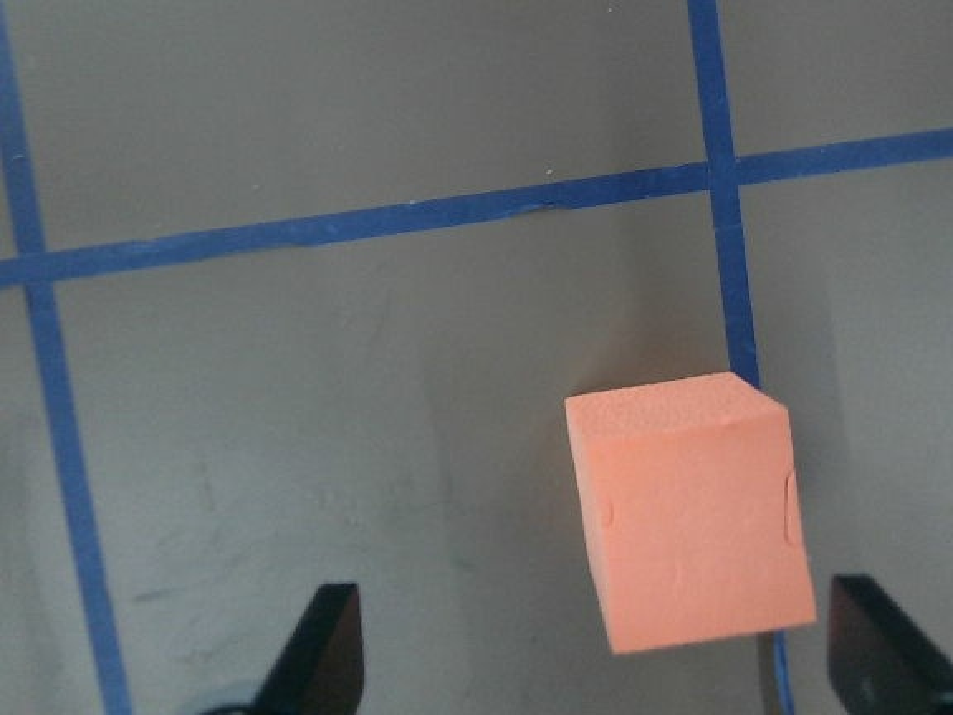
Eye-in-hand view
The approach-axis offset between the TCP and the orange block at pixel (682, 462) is 2.0 in.
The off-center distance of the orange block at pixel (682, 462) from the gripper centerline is 1.1 in right.
